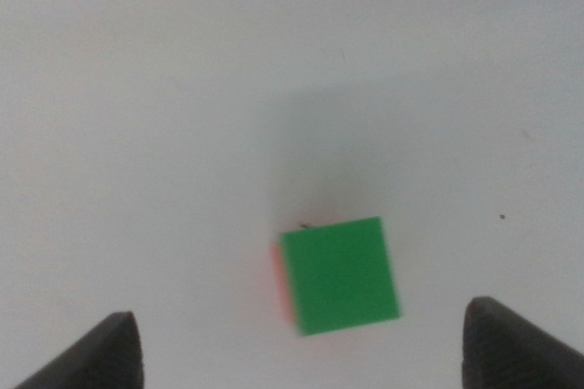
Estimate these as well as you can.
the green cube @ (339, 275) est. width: 1.8 in
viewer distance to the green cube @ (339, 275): 9.2 in
